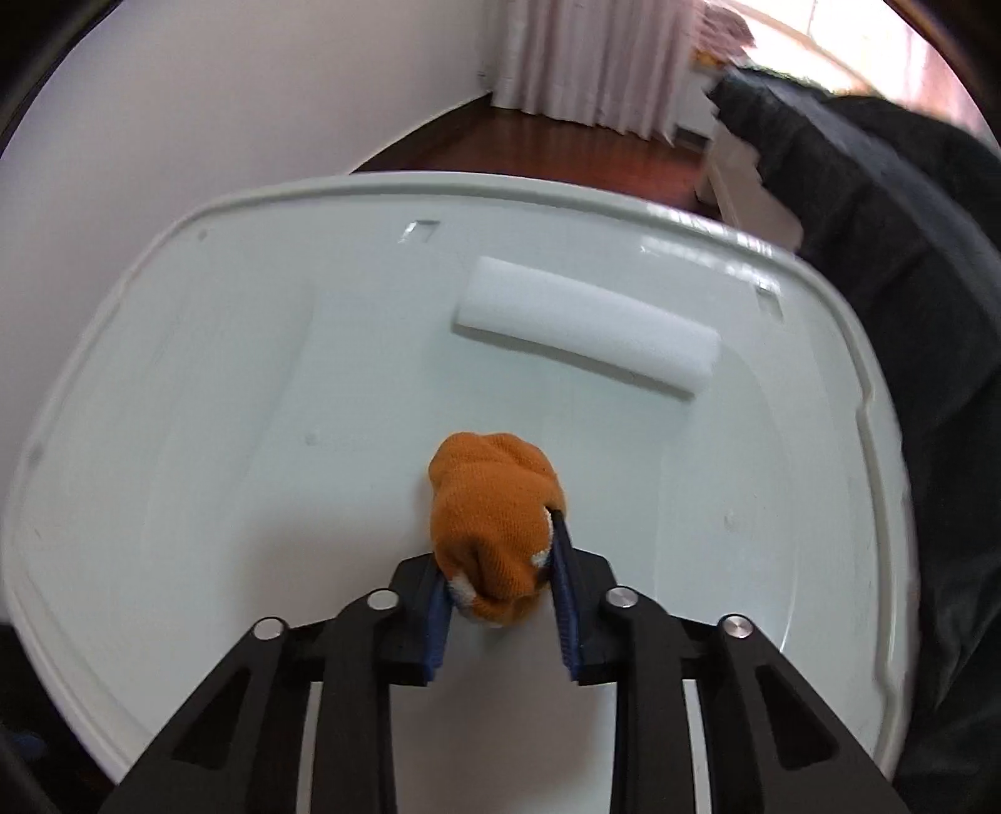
[request] Suppose a haze effect is added that grows stronger toward the top of the picture; which of the orange balled-up sock located at (494, 526) or the white foam block located at (588, 332) looks hazier?
(A) the orange balled-up sock (B) the white foam block
[reply] B
[request] A rangefinder aimed at the white foam block located at (588, 332) accidentally measured the orange balled-up sock located at (494, 526) instead. Is the resulting reading for the white foam block located at (588, 332) too low or too high?
(A) too high (B) too low
[reply] B
